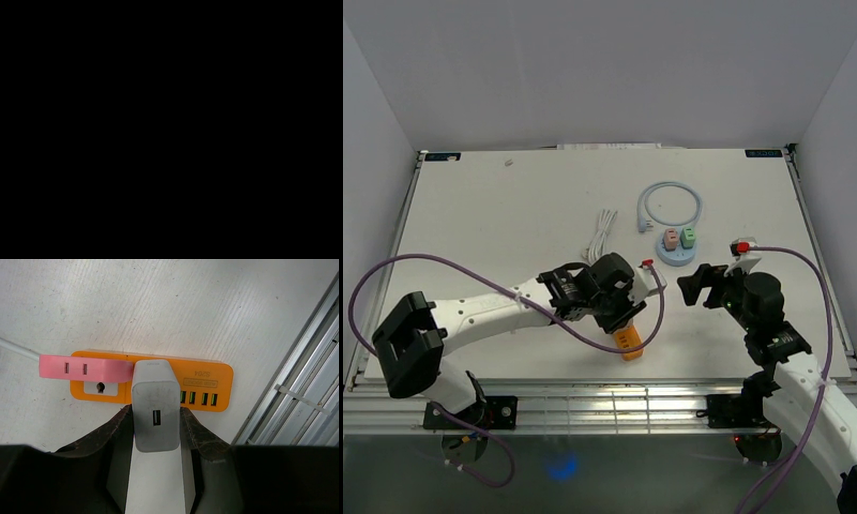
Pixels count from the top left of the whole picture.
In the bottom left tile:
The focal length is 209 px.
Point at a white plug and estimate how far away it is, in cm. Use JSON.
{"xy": [155, 398], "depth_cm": 13.5}
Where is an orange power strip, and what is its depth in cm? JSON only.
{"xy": [207, 383], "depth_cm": 20.4}
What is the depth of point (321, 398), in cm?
24.1
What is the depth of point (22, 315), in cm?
21.9
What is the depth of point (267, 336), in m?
0.22
